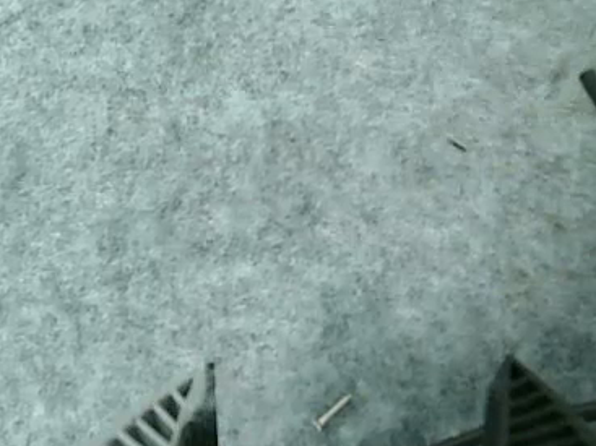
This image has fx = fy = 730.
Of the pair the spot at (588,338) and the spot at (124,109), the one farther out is the spot at (124,109).
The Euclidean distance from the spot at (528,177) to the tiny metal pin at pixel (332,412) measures 6.8 centimeters.
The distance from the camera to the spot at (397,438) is 15.6 centimeters.
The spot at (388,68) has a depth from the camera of 17.5 centimeters.
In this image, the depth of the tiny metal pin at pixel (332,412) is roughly 16.0 centimeters.
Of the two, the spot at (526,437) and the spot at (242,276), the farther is the spot at (242,276).
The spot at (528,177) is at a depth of 16.3 centimeters.
